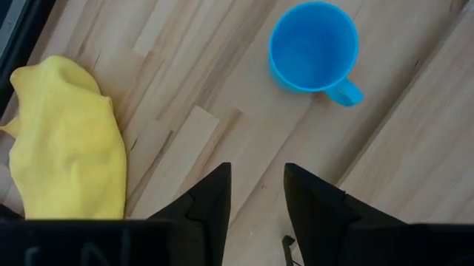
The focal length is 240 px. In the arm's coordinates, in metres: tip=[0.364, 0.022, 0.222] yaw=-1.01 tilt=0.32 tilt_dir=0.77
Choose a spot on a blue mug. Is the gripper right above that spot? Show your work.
Blue mug: at (313, 46)
Going straight down, the gripper lands at: (258, 143)
Error right in the image: about 0.073 m
Error up in the image: about 0.128 m
Image right, in the arm's axes = (cos(yaw), sin(yaw)) = (cos(-1.01), sin(-1.01)) = (0.532, -0.847)
Image up, in the arm's axes = (-sin(yaw), cos(yaw)) = (0.847, 0.532)
Move = error right * image right + error up * image up = 0.073 * (0.532, -0.847) + 0.128 * (0.847, 0.532) = (0.147, 0.006) m
New position = tip + move = (0.364, 0.022) + (0.147, 0.006) = (0.511, 0.028) m
Distance to move = sqrt(0.147^2 + 0.006^2) = 0.147 m
Lined up (within 0.02 m)? 0.147 >= 0.02, so no
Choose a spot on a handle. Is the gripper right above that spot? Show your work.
Handle: at (344, 93)
Going straight down, the gripper lands at: (258, 143)
Error right in the image: about 0.091 m
Error up in the image: about 0.058 m
Image right, in the arm's axes = (cos(yaw), sin(yaw)) = (cos(-1.01), sin(-1.01)) = (0.532, -0.847)
Image up, in the arm's axes = (-sin(yaw), cos(yaw)) = (0.847, 0.532)
Move = error right * image right + error up * image up = 0.091 * (0.532, -0.847) + 0.058 * (0.847, 0.532) = (0.098, -0.046) m
New position = tip + move = (0.364, 0.022) + (0.098, -0.046) = (0.462, -0.024) m
Distance to move = sqrt(0.098^2 + (-0.046)^2) = 0.108 m
Lined up (within 0.02 m)? 0.108 >= 0.02, so no
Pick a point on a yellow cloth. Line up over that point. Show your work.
Yellow cloth: at (68, 161)
Going straight down, the gripper lands at: (258, 143)
Error right in the image: about -0.267 m
Error up in the image: about -0.025 m
Image right, in the arm's axes = (cos(yaw), sin(yaw)) = (cos(-1.01), sin(-1.01)) = (0.532, -0.847)
Image up, in the arm's axes = (-sin(yaw), cos(yaw)) = (0.847, 0.532)
Move = error right * image right + error up * image up = -0.267 * (0.532, -0.847) + (-0.025) * (0.847, 0.532) = (-0.163, 0.213) m
New position = tip + move = (0.364, 0.022) + (-0.163, 0.213) = (0.201, 0.235) m
Distance to move = sqrt((-0.163)^2 + 0.213^2) = 0.268 m
Lined up before moving (within 0.02 m)? 0.268 >= 0.02, so no
